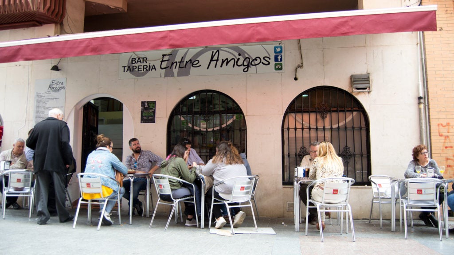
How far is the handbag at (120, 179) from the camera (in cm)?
568.9
